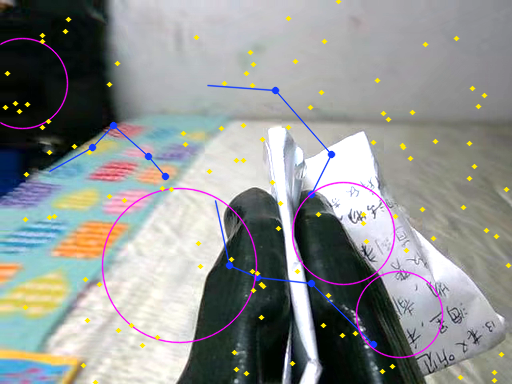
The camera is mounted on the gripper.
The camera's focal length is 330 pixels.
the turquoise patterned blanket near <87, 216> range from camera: 85.3 cm
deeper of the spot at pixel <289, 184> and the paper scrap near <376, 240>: The paper scrap near <376, 240>
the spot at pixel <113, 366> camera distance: 48.9 cm
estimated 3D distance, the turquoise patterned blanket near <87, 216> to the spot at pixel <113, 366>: 47.3 cm
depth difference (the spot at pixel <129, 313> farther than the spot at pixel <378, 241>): 46.5 cm
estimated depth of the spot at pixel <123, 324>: 55.4 cm
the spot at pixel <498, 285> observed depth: 58.9 cm
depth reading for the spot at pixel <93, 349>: 51.7 cm
